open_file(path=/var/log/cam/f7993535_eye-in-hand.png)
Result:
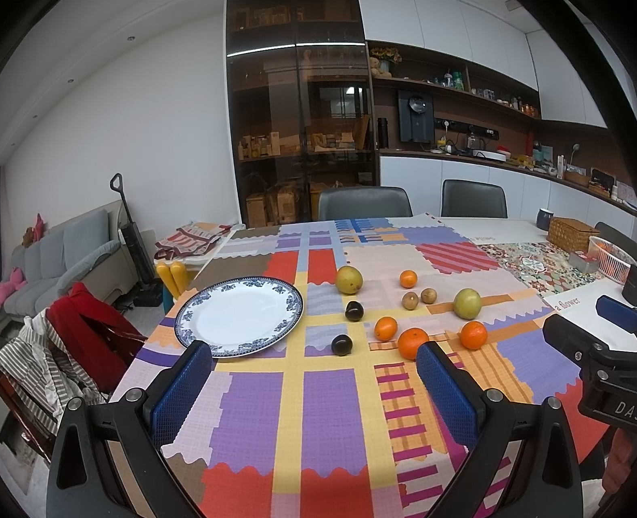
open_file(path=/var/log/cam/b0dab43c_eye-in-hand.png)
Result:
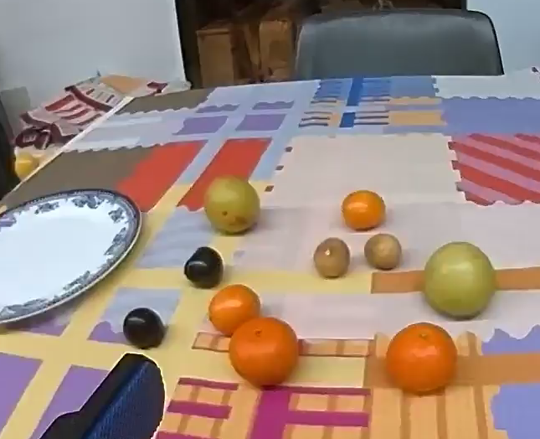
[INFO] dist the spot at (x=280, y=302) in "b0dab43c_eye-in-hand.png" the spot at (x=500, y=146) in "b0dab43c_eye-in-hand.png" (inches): 13
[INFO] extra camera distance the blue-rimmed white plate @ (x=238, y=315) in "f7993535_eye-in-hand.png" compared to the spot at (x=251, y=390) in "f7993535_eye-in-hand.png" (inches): 5
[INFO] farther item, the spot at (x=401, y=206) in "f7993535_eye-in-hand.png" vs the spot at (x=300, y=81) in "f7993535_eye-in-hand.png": spot at (x=300, y=81) in "f7993535_eye-in-hand.png"
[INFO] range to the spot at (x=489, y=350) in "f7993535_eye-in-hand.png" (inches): 11
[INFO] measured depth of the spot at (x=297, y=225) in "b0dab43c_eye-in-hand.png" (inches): 18
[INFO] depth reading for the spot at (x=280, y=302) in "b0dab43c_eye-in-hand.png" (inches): 14
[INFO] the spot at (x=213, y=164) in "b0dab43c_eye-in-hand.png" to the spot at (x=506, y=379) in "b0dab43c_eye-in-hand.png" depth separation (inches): 13
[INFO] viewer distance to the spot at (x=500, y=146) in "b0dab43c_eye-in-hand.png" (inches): 21
